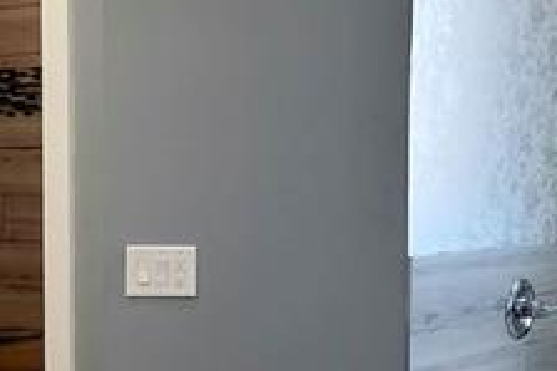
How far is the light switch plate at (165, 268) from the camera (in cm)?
321.7
